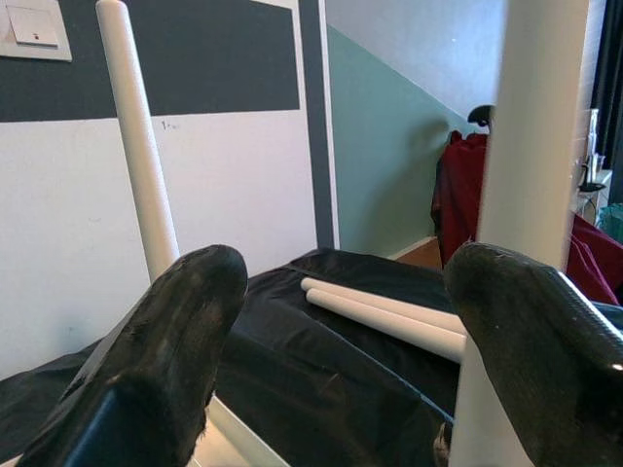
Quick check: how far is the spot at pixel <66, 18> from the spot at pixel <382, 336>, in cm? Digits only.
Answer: 67.2
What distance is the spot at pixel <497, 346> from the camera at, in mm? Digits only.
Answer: 82
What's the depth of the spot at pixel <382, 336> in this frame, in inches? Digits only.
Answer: 24.9
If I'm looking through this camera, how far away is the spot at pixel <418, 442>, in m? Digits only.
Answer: 0.413
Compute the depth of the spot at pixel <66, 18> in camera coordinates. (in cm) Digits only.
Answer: 56.7
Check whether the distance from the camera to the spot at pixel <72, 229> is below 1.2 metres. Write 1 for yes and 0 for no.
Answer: 1
